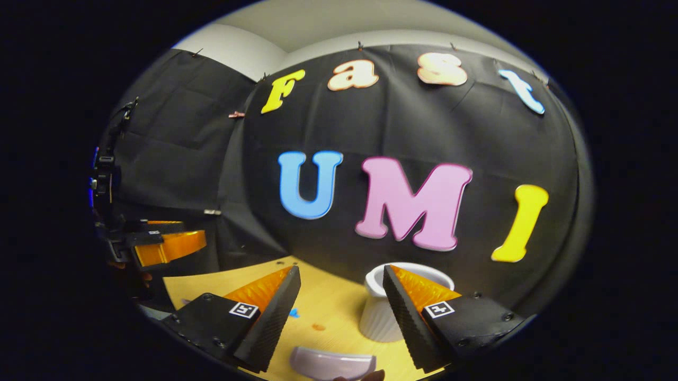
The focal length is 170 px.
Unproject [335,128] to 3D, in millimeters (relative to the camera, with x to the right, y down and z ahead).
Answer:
(-18, -259, 545)

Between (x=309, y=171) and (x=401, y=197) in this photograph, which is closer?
(x=401, y=197)

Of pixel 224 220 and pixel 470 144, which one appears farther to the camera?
pixel 224 220

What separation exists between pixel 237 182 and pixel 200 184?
183mm

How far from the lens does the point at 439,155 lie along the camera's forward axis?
1.280ft

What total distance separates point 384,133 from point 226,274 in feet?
2.470

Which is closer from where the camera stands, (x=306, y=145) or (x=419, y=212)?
(x=419, y=212)

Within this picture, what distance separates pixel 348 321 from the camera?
0.391 m

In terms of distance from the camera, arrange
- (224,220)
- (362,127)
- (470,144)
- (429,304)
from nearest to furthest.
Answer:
(429,304) → (470,144) → (362,127) → (224,220)

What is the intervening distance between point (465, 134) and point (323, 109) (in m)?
0.493

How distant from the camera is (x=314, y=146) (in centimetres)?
59.0

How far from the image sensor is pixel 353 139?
519 mm

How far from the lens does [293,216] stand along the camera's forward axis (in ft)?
2.151

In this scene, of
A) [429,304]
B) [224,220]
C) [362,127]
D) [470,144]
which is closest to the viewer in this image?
[429,304]

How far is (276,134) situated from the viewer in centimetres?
66.5

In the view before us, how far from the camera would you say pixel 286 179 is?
639 mm

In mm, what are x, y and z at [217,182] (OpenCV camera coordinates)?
(-551, -64, 615)

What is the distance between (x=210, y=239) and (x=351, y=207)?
65.0 cm

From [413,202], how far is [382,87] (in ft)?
1.432

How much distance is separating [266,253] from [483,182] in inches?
34.24

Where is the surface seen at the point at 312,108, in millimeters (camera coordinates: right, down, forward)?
(-109, -383, 580)

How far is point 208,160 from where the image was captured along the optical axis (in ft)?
1.818

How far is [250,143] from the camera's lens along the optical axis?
0.726m
